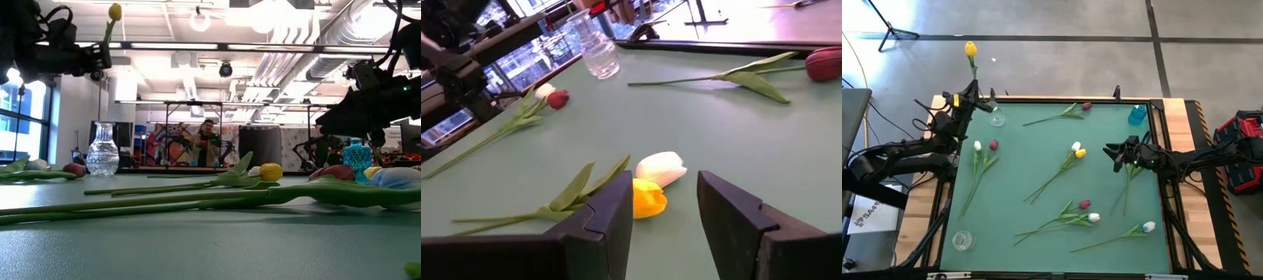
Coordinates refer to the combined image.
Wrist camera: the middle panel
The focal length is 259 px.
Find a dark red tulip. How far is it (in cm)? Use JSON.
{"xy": [832, 62], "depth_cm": 25.5}
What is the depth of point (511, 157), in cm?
43.9
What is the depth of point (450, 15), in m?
0.45
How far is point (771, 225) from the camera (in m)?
0.06
